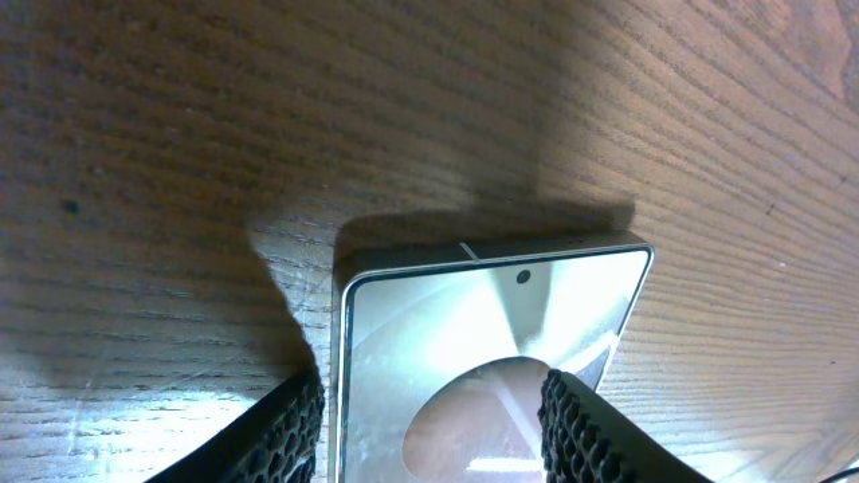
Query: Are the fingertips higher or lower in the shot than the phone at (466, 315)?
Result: lower
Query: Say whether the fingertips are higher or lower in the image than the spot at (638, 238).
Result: lower
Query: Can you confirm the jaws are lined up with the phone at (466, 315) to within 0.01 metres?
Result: no
